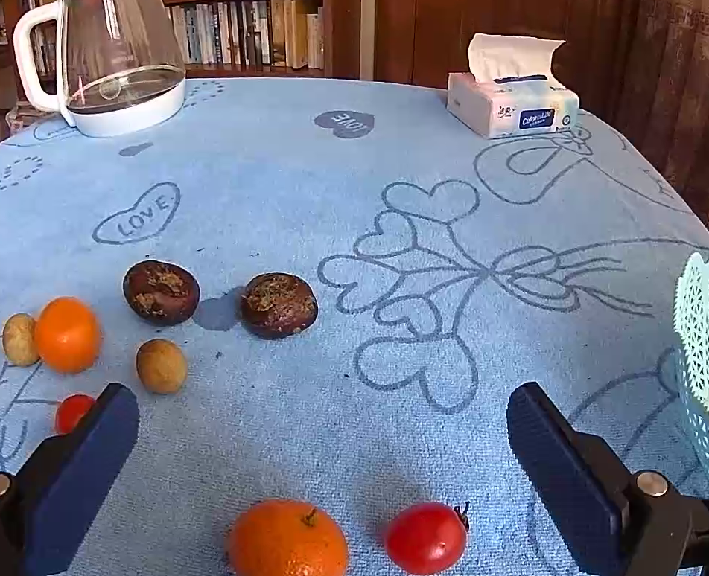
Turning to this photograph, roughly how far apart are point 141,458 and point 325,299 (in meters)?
0.131

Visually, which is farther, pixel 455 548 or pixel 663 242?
pixel 663 242

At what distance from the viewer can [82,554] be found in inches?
5.23

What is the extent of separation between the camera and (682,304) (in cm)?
17.7

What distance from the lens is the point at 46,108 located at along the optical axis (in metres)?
0.424

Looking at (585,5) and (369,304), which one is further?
(585,5)

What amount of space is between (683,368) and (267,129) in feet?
1.333

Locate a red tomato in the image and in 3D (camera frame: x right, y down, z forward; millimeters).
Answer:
[425, 538], at (25, 85, 138)

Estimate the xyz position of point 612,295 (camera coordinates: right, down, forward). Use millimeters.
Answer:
(168, 7, 264)

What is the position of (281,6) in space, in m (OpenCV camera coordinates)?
(-0.198, -0.807, 1.123)

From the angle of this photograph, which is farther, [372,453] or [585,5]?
[585,5]

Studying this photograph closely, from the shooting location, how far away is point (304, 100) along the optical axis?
491mm

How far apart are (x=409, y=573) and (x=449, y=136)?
0.387 metres

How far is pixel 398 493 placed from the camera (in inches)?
6.78

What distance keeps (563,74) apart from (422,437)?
132.3cm

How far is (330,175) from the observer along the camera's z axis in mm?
361

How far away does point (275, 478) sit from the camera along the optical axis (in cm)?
17.5

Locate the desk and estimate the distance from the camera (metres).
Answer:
(291, 189), 0.344 metres

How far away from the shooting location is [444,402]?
0.206 meters
